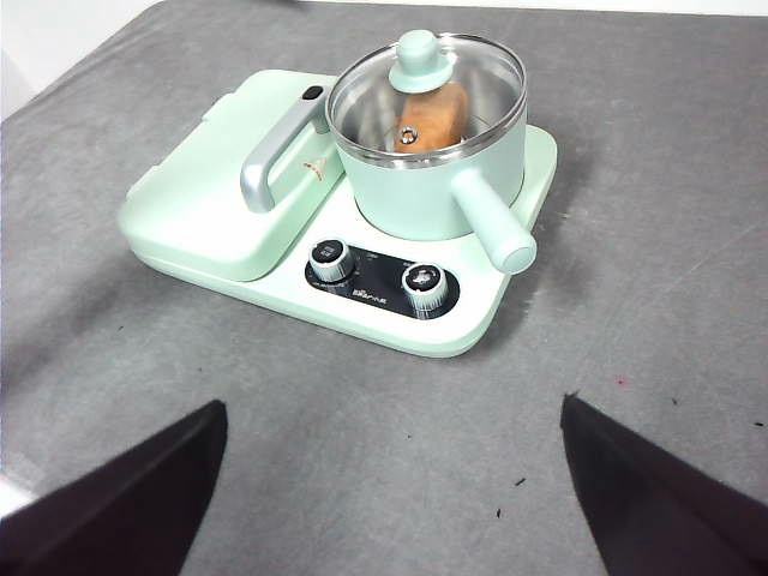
**I need to center on the pot at pixel column 420, row 198. Shift left or right? Use a full sentence.**
Relative to the gripper, the pot at pixel column 420, row 198 is on the right.

**How far must the end effector move forward until its tips are level with the pot at pixel column 420, row 198, in cm? Use a full sentence.**
Along the gripper's pointing direction, the pot at pixel column 420, row 198 lies ahead of the fingertips by 30.1 centimeters.

